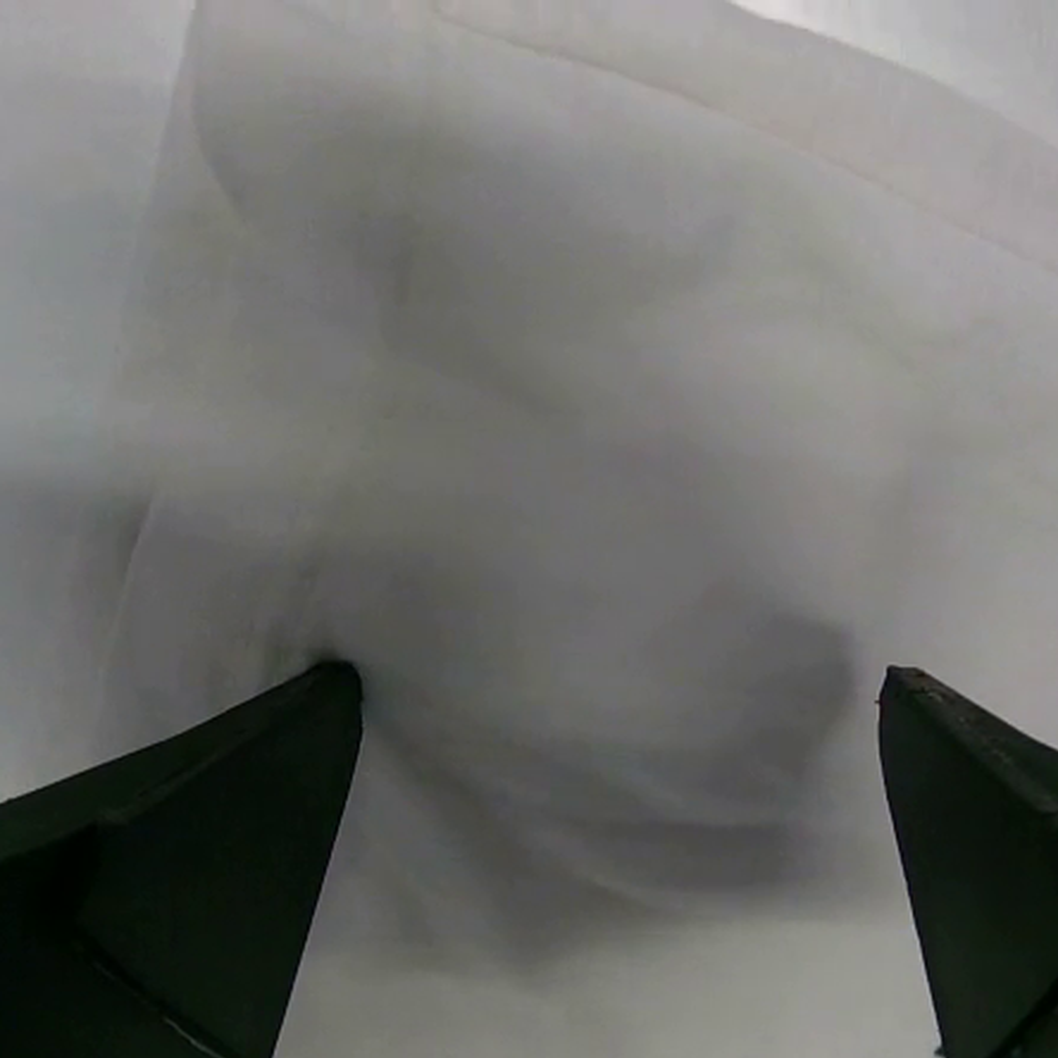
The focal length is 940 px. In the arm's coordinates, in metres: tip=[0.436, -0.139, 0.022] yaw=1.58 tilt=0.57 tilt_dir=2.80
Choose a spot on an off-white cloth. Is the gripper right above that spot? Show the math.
Off-white cloth: at (630, 375)
Where the gripper would land: (609, 676)
Error right in the image ≈ 0.003 m
Error up in the image ≈ 0.048 m
Image right, in the arm's axes = (cos(yaw), sin(yaw)) = (cos(1.58), sin(1.58)) = (-0.009, 1.000)
Image up, in the arm's axes = (-sin(yaw), cos(yaw)) = (-1.000, -0.009)
Move = error right * image right + error up * image up = 0.003 * (-0.009, 1.000) + 0.048 * (-1.000, -0.009) = (-0.048, 0.003) m
Goal = tip + move = (0.436, -0.139) + (-0.048, 0.003) = (0.388, -0.136) m
Distance to move = sqrt((-0.048)^2 + 0.003^2) = 0.048 m
Lined up (within 0.02 m)? 0.048 >= 0.02, so no
